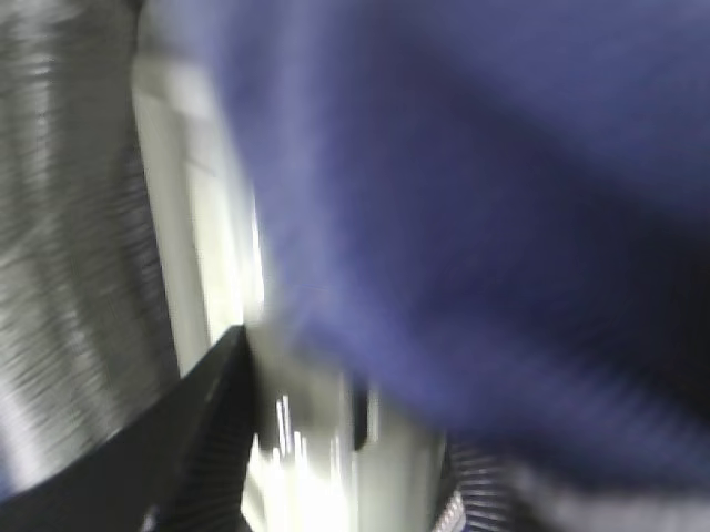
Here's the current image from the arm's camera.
Query: Estimate depth: point (69,476).
Result: 6.8 cm
Query: How far off is point (266,416) from whoever took this picture?
Result: 11.2 cm
Query: How far into the scene is point (273,344), counting from the camera?
Result: 10.2 cm
Query: Please tell me whether point (98,491) or point (174,397) is farther from the camera.
Result: point (174,397)
Query: Guess how far point (525,501) is from the lens.
Result: 6.8 cm
